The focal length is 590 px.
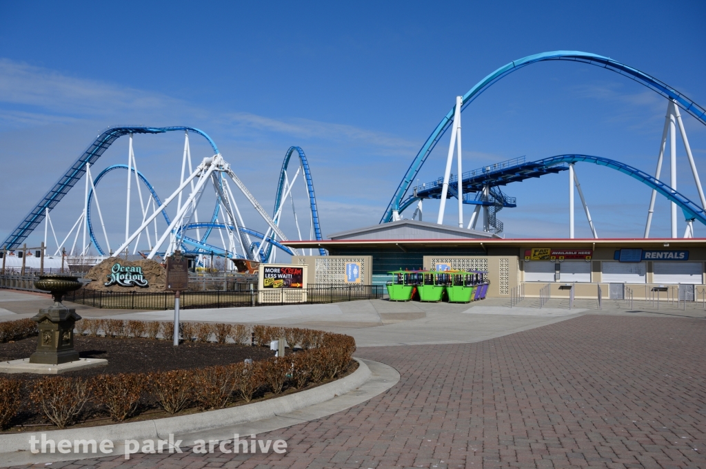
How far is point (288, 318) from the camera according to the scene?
73.6 ft

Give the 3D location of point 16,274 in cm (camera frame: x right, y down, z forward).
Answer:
(-2808, 333, 4944)

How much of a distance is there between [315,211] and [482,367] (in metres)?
47.8

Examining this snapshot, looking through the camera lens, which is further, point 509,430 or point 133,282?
point 133,282

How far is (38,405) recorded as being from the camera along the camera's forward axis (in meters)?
7.22

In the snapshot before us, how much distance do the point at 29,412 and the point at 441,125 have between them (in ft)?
136

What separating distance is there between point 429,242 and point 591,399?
27696mm

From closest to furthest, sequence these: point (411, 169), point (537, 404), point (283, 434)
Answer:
point (283, 434) < point (537, 404) < point (411, 169)

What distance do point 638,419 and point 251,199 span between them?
46670mm

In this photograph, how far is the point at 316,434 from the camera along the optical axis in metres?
6.96

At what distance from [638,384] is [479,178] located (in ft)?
140

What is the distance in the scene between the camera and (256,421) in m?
7.54

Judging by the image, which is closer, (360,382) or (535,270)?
(360,382)

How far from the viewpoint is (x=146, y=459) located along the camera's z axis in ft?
19.7

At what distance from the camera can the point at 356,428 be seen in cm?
725

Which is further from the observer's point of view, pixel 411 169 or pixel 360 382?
pixel 411 169

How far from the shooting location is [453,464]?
5.89 m

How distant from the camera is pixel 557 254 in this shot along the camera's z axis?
35.5m

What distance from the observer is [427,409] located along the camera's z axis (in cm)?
821

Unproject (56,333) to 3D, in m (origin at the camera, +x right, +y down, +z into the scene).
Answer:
(-5.19, 1.74, 10.38)

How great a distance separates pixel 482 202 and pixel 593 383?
4447cm

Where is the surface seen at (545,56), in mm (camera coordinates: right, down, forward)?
(13002, -12044, 40156)

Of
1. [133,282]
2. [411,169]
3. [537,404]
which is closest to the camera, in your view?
[537,404]
